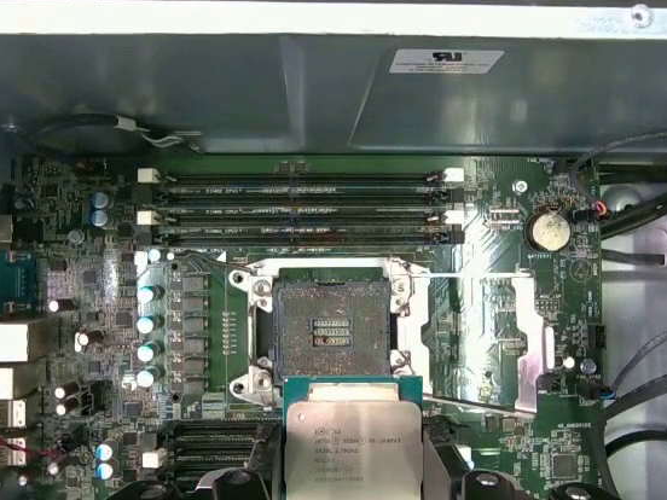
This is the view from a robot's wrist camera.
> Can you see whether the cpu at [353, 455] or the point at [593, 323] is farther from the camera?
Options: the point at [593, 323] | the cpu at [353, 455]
the point at [593, 323]
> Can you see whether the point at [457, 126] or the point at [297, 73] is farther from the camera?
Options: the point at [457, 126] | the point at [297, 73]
the point at [457, 126]
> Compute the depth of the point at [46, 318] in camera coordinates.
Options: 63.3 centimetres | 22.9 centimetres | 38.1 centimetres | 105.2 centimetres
22.9 centimetres
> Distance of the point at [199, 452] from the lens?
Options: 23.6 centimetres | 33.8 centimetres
23.6 centimetres
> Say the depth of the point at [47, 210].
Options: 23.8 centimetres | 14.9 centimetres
23.8 centimetres
